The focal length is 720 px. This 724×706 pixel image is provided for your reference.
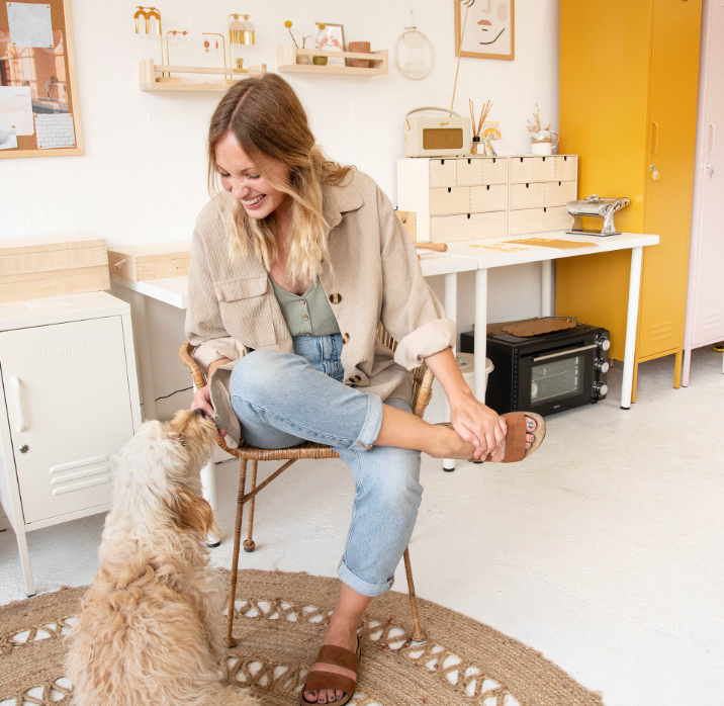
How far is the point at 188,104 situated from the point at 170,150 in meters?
0.17

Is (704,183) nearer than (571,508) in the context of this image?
No

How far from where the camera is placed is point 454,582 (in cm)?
187

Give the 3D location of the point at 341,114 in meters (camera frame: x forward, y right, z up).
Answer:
(2.85, -0.08, 0.94)

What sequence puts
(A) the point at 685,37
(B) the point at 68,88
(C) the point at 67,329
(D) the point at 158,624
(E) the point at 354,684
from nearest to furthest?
(D) the point at 158,624 < (E) the point at 354,684 < (C) the point at 67,329 < (B) the point at 68,88 < (A) the point at 685,37

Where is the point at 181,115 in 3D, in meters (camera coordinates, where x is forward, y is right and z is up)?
(2.50, -0.62, 0.82)

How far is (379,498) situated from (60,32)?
5.86ft

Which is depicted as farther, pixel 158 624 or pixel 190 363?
pixel 190 363

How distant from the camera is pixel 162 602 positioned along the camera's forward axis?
1.12m

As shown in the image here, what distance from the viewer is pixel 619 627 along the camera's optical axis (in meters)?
1.67

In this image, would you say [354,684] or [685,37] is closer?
[354,684]

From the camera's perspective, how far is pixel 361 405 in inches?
54.6

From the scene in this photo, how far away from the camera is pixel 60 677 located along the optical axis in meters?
1.56

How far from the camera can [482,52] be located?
10.5 feet

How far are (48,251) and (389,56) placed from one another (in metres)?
1.63

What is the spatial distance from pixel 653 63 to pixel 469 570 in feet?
7.49

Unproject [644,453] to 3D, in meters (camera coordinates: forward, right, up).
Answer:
(2.68, 1.05, -0.37)

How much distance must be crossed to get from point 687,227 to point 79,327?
268 centimetres

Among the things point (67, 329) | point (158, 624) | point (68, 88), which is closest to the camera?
point (158, 624)

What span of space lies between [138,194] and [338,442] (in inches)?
57.3

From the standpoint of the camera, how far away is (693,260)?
131 inches

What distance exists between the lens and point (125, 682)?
1.04 metres

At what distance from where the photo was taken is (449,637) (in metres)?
1.65
